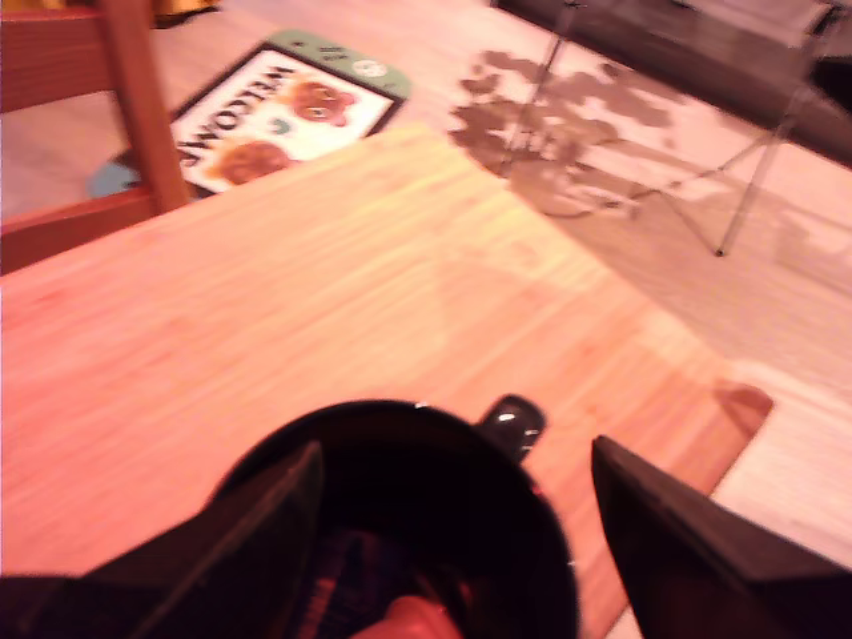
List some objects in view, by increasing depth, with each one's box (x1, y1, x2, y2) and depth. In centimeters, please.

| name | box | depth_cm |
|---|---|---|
| black mug | [213, 395, 579, 639] | 16.6 |
| wooden chair | [0, 0, 189, 273] | 36.3 |
| welcome doormat | [89, 31, 411, 197] | 155.6 |

